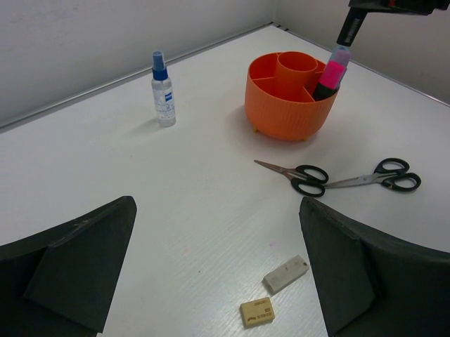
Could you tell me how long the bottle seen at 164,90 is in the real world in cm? about 12.7 cm
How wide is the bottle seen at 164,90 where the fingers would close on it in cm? about 2.9 cm
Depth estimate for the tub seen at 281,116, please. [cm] about 41.2 cm
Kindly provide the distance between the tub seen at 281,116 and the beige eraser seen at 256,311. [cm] about 26.7 cm
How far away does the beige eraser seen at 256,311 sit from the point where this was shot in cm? about 28.9 cm
